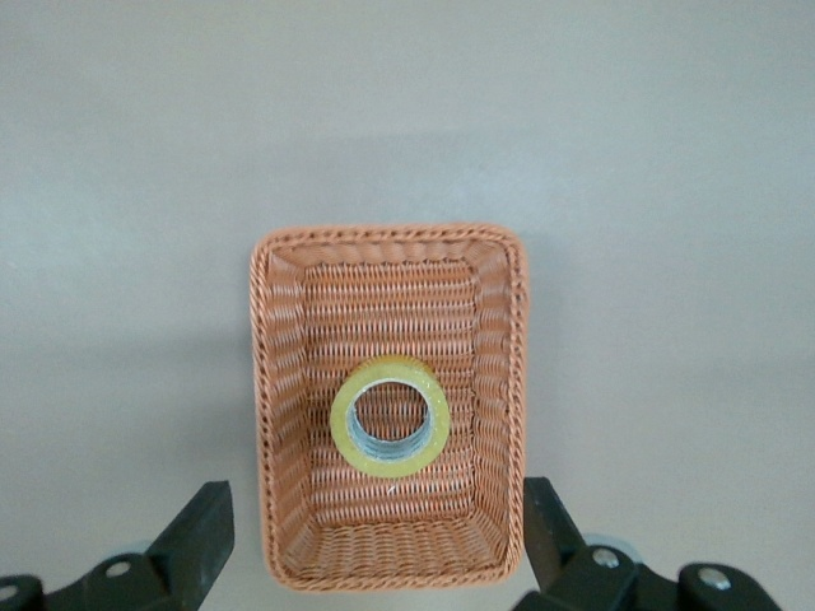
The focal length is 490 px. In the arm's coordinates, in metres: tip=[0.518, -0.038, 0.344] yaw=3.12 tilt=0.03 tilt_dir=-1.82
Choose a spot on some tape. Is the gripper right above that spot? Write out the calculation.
Tape: pixel (390, 416)
Spot straight below the gripper: (394, 339)
Error right in the picture ≈ -0.005 m
Error up in the picture ≈ -0.079 m
Picture right, in the arm's axes = (cos(yaw), sin(yaw)) = (cos(3.12), sin(3.12)) = (-1.000, 0.022)
Picture up, in the arm's axes = (-sin(yaw), cos(yaw)) = (-0.022, -1.000)
Move = error right × picture right + error up × picture up = -0.005 × (-1.000, 0.022) + (-0.079) × (-0.022, -1.000) = (0.007, 0.079) m
Target = tip + move = (0.518, -0.038) + (0.007, 0.079) = (0.525, 0.041) m
Length of the move = √(0.007² + 0.079²) = 0.079 m
Lined up (within 0.02 m)? 0.079 ≥ 0.02, so no
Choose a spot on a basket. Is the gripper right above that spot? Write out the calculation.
Basket: pixel (287, 382)
Spot straight below the gripper: (394, 339)
Error right in the picture ≈ -0.102 m
Error up in the picture ≈ -0.036 m
Picture right, in the arm's axes = (cos(yaw), sin(yaw)) = (cos(3.12), sin(3.12)) = (-1.000, 0.022)
Picture up, in the arm's axes = (-sin(yaw), cos(yaw)) = (-0.022, -1.000)
Move = error right × picture right + error up × picture up = -0.102 × (-1.000, 0.022) + (-0.036) × (-0.022, -1.000) = (0.103, 0.034) m
Target = tip + move = (0.518, -0.038) + (0.103, 0.034) = (0.621, -0.004) m
Length of the move = √(0.103² + 0.034²) = 0.108 m
Lined up (within 0.02 m)? 0.108 ≥ 0.02, so no
